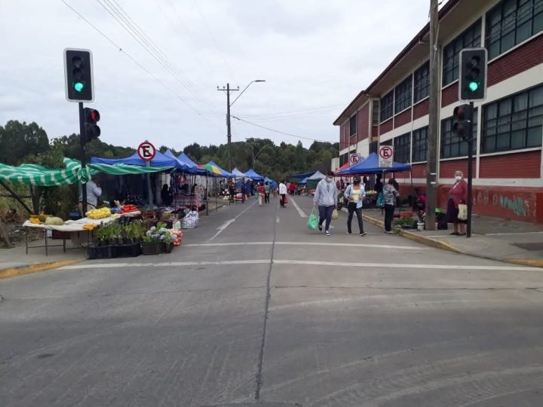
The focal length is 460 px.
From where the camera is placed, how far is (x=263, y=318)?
5344mm

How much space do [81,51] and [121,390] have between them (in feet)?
29.5

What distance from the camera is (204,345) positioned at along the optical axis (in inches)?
179

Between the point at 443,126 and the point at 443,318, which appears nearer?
the point at 443,318

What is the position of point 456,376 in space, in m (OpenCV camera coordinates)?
(1.54, 1.44, 3.79)

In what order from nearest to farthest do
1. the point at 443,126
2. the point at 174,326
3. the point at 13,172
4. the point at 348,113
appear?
the point at 174,326 → the point at 13,172 → the point at 443,126 → the point at 348,113

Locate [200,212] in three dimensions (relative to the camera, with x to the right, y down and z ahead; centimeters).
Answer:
(-374, 49, 2388)

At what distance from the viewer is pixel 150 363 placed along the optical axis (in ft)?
13.5

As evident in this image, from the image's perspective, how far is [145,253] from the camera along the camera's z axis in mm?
10258

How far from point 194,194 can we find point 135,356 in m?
19.0

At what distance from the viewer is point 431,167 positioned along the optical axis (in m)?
13.7

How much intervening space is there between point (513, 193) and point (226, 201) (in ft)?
86.9

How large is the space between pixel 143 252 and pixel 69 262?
155 cm

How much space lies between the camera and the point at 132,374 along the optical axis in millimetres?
3910

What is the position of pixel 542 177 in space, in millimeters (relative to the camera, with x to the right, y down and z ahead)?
(7829, -751, 13148)

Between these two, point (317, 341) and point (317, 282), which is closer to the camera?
point (317, 341)

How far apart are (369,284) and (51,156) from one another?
13561mm

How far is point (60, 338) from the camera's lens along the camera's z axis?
488 cm

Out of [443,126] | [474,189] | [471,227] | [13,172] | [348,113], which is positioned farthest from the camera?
[348,113]

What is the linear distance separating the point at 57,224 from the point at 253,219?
32.6 feet

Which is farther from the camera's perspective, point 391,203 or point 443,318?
point 391,203

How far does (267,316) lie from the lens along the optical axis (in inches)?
214

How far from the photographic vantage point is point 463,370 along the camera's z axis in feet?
12.8
